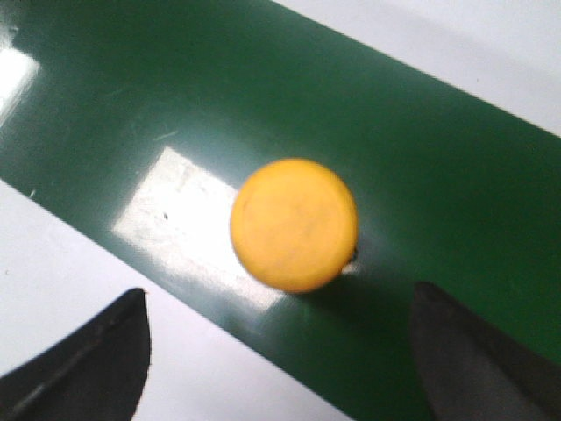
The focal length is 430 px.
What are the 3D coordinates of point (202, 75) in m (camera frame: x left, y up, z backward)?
(0.038, 0.063, -0.218)

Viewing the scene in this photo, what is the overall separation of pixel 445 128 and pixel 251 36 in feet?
0.34

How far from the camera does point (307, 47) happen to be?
21.4 cm

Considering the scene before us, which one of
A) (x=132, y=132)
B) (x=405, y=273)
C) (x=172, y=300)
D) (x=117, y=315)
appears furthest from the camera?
(x=172, y=300)

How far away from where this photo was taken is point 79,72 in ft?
0.75

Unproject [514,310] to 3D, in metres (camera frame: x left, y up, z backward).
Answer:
(-0.098, -0.046, -0.181)

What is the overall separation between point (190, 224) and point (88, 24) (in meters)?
0.13

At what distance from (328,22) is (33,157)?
0.20 metres

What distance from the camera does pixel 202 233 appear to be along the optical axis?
0.20 m

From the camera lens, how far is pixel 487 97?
271 millimetres

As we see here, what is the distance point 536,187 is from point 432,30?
14.3cm

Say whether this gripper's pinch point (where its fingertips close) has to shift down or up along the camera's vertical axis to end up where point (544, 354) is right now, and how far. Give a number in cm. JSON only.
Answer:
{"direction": "down", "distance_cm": 3.1}

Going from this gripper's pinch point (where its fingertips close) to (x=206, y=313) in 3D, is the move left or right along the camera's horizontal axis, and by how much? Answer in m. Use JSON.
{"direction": "left", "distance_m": 0.035}

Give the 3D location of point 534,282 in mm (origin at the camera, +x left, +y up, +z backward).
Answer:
(-107, -34, -182)

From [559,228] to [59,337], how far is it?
281mm

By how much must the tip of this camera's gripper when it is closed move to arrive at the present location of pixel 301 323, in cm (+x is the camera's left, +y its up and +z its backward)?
(-0.7, -2.2, -7.3)

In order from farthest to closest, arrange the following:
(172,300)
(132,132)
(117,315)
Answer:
(172,300) > (132,132) > (117,315)

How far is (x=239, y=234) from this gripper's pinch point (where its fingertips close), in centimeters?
2.6

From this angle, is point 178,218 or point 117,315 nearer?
point 117,315

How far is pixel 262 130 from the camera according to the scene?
20.9 centimetres

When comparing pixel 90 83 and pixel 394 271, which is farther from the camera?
pixel 90 83

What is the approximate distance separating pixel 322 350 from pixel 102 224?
0.390ft

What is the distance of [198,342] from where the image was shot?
262 mm

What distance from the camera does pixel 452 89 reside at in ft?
0.66

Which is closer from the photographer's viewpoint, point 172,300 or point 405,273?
point 405,273

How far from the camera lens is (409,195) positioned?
0.637 ft

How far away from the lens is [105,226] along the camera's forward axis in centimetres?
20.9
